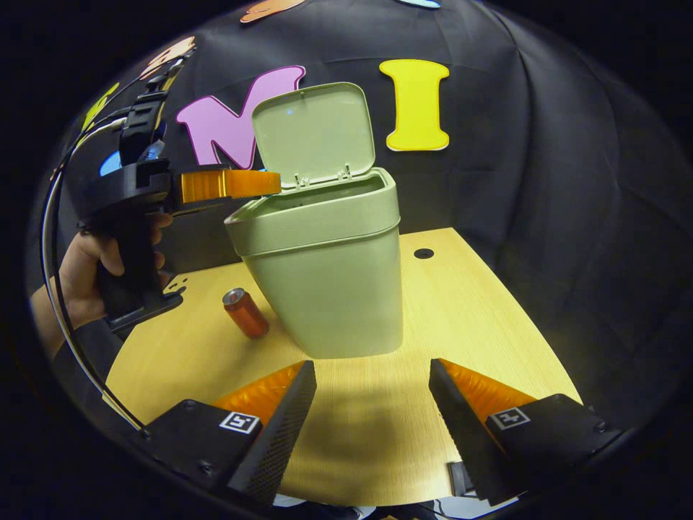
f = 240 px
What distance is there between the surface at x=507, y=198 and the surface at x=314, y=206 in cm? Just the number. 60.0
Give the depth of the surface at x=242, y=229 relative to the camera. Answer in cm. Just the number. 23.1
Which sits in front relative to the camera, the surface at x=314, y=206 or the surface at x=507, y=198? surface at x=314, y=206
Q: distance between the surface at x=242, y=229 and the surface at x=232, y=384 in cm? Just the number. 34.4
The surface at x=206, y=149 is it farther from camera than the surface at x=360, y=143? Yep
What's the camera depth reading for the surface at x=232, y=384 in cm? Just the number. 34.4
